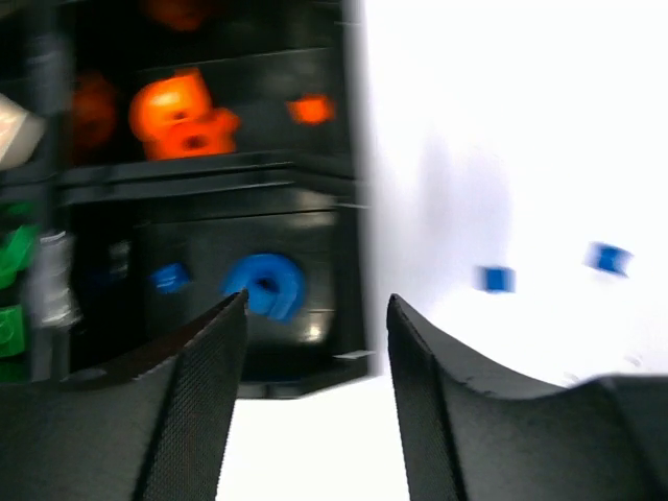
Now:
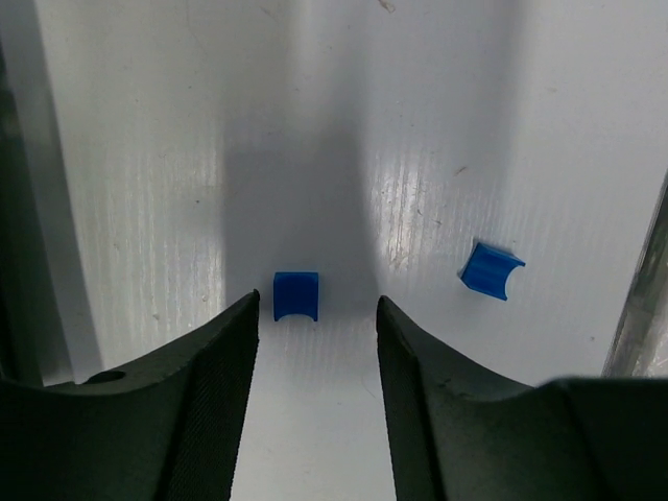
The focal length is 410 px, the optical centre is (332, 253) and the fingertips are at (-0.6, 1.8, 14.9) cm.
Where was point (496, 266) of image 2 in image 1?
[615, 256]
